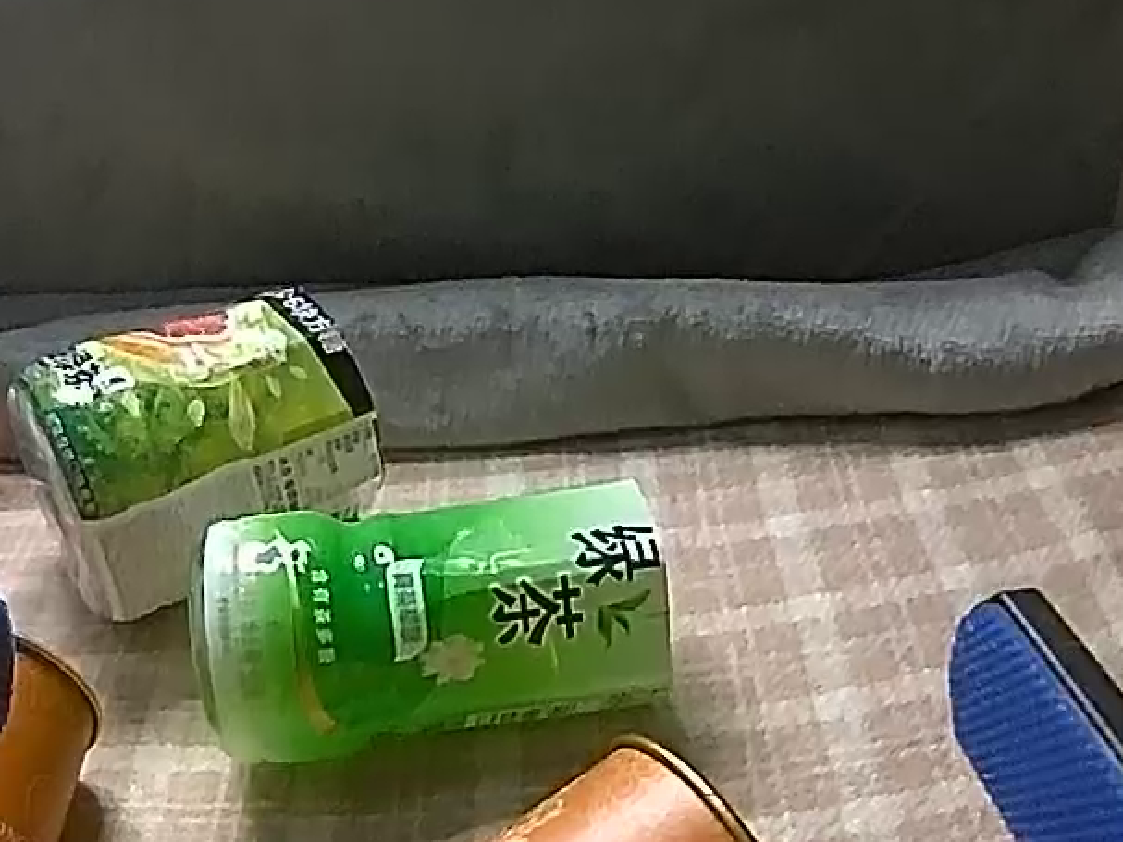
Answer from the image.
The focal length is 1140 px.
For a two-finger grasp, how wide is the green tea bottle? (in cm) Format: JSON

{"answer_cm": 5.4}

longest dimension the green tea bottle
(in cm) Format: JSON

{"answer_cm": 11.4}

Quick one: depth of the grey blanket seen at (481, 363)? (in cm) Format: JSON

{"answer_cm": 39.2}

So how far away from us is the green tea bottle in this picture? (in cm) Format: JSON

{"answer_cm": 26.3}

